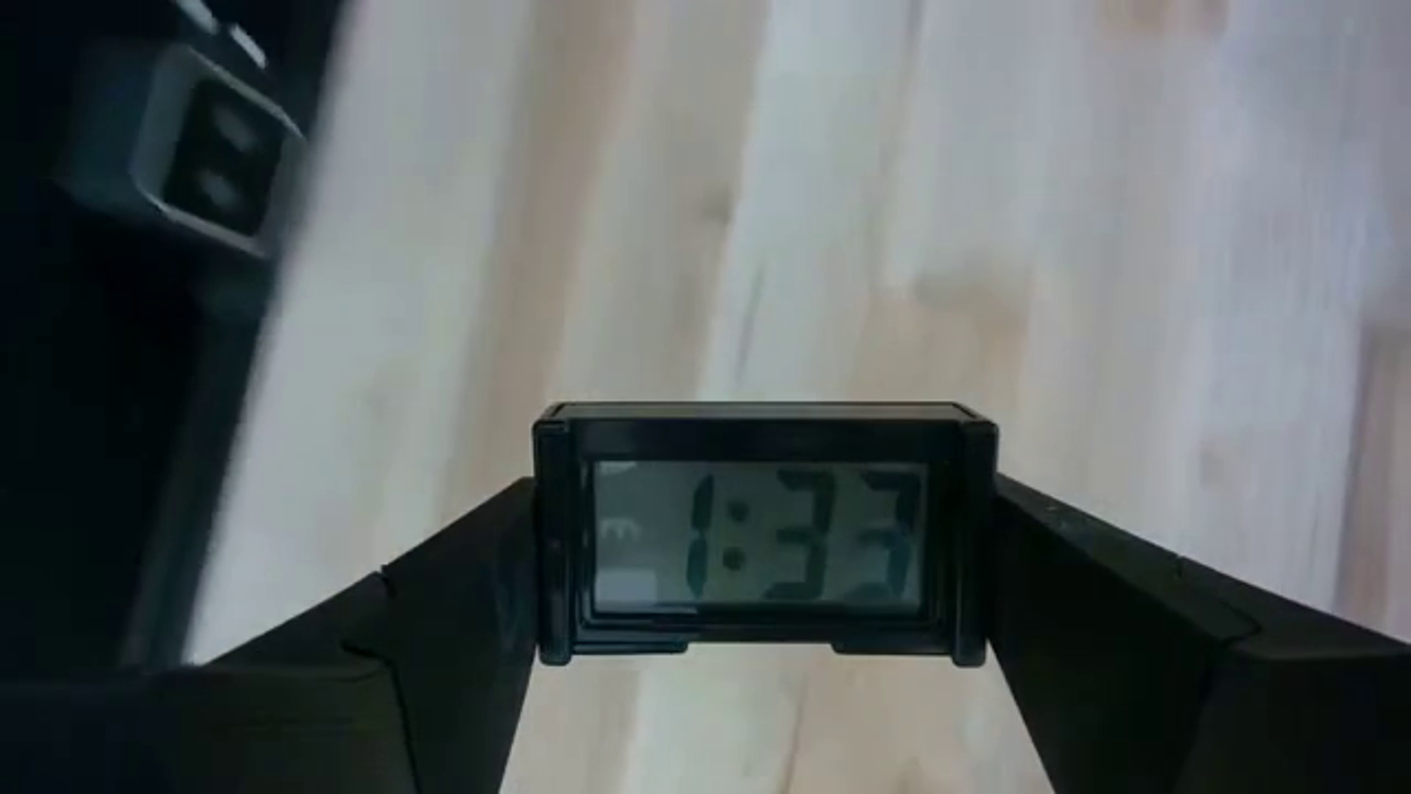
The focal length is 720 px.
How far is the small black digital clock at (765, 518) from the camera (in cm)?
9.8
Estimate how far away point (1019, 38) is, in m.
0.213
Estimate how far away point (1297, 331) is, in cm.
19.6
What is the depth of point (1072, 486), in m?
0.199
